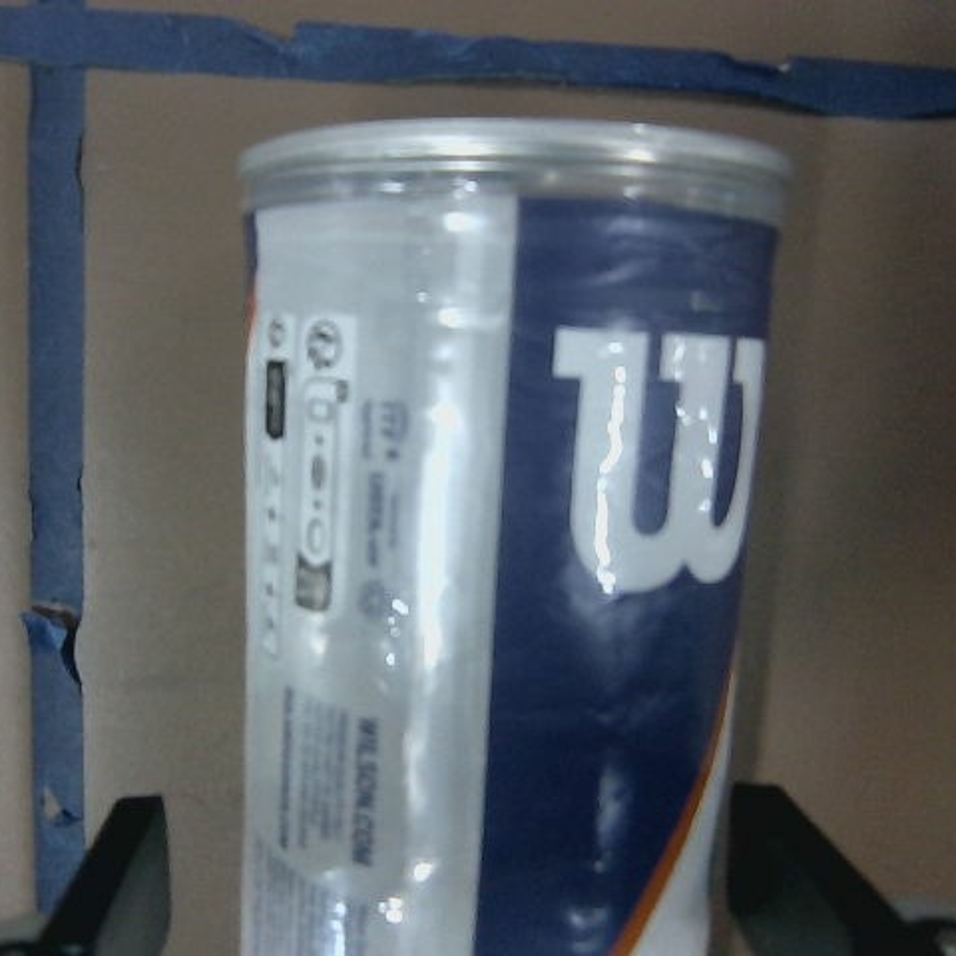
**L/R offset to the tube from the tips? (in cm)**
0.6 cm to the right.

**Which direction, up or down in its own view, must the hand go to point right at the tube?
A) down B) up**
B)

